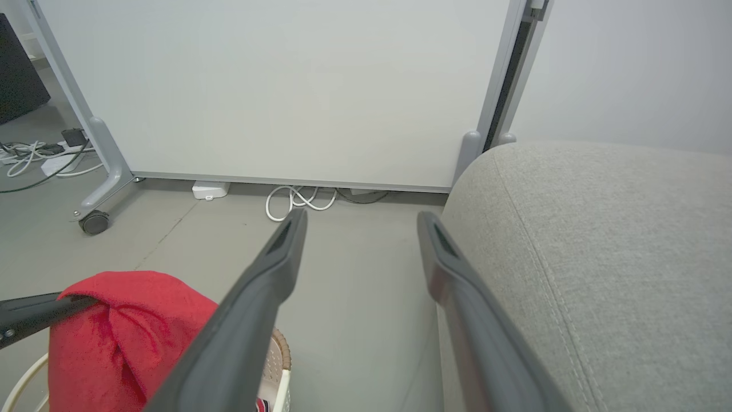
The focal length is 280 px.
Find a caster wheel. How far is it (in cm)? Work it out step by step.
Position in the image: (95, 224)
Opposite edges: (84, 231), (107, 214)
Span in the image = sqrt((107 - 84)**2 + (231 - 214)**2) = 29 px
Physical span ~ 6.5 cm
Distance from the camera = focal length * physical span / span in the image = 280 * 6.5 / 29 = 62.8 cm
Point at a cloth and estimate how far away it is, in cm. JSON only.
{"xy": [118, 345], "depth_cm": 22.8}
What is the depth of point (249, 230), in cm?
71.2
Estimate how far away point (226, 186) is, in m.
0.827
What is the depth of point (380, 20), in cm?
51.5
